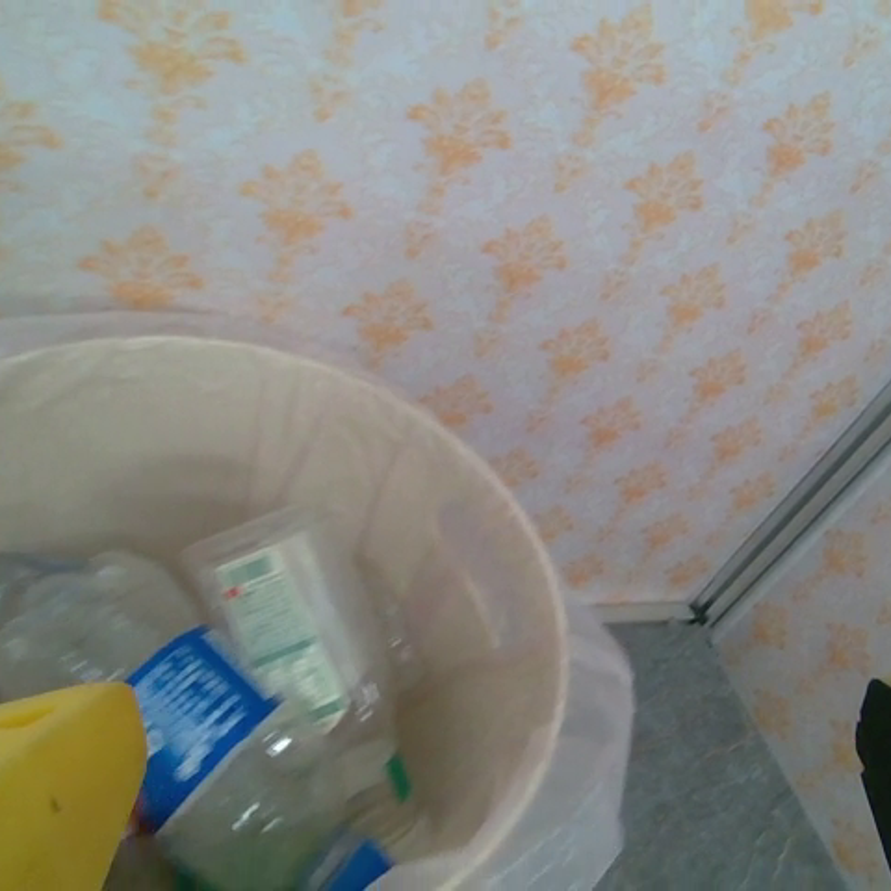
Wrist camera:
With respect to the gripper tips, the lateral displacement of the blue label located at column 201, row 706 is 3.9 inches left.
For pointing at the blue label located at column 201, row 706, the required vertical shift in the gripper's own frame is down.
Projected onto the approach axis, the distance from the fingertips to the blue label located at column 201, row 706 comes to 4.3 inches.
